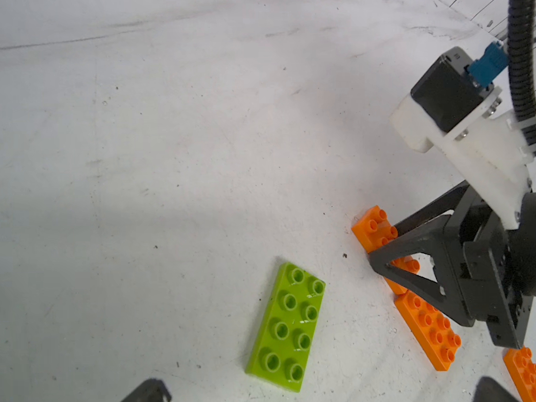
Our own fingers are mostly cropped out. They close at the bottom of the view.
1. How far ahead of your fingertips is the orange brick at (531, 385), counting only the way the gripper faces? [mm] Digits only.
142
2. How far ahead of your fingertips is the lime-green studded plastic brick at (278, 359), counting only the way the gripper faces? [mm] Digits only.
59
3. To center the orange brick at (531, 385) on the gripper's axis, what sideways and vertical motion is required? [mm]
218 right, then 195 down
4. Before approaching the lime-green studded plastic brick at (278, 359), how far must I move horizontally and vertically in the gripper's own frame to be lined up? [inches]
0.5 left, then 2.3 down
